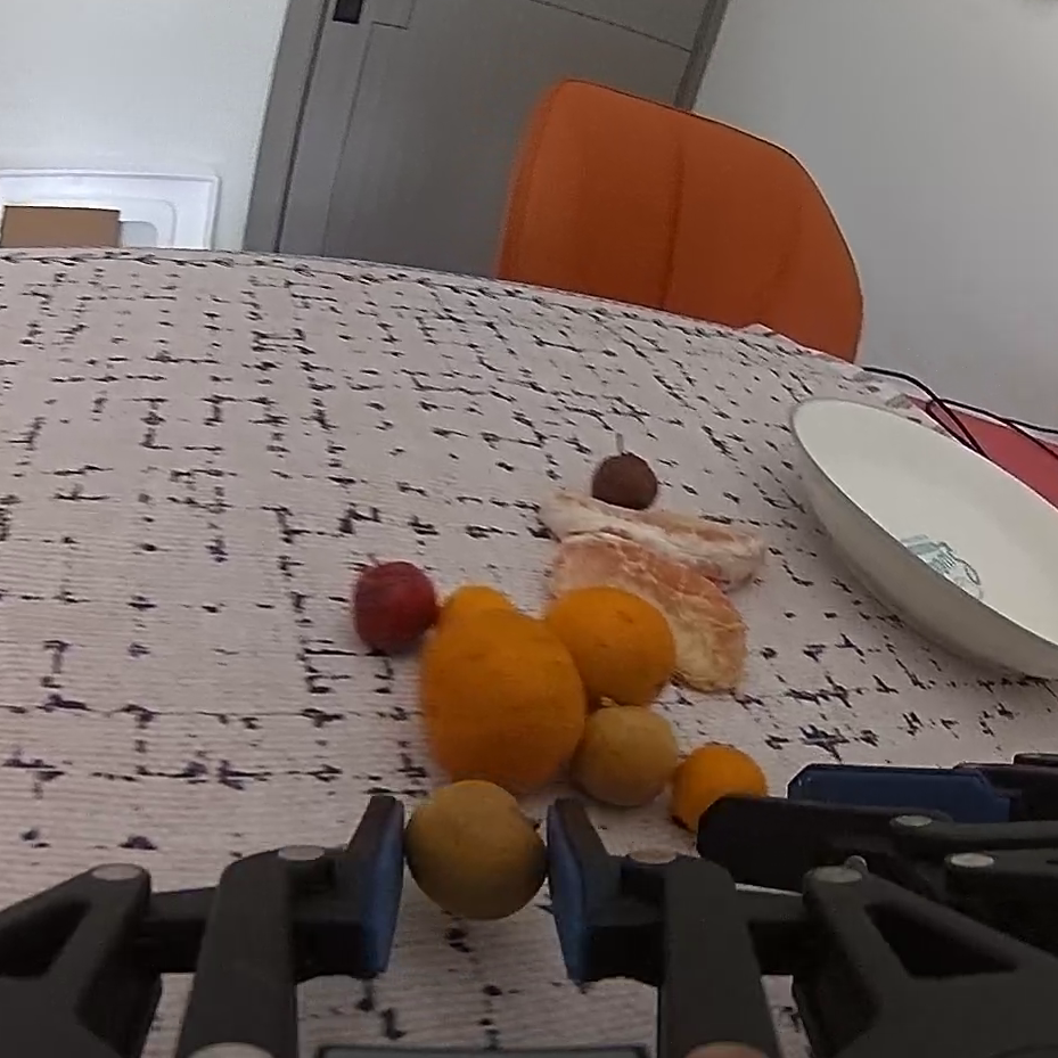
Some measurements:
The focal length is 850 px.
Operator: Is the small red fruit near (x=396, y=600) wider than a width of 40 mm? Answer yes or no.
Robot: No.
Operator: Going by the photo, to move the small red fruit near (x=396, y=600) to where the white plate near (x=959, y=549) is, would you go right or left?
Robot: right
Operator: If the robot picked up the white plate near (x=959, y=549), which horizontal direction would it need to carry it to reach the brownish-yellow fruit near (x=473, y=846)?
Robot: left
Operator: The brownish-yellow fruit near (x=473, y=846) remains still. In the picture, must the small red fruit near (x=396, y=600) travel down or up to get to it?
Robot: down
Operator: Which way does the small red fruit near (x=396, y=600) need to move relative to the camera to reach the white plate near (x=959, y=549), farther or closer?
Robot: farther
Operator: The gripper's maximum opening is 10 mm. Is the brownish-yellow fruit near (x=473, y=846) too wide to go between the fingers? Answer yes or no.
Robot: Yes.
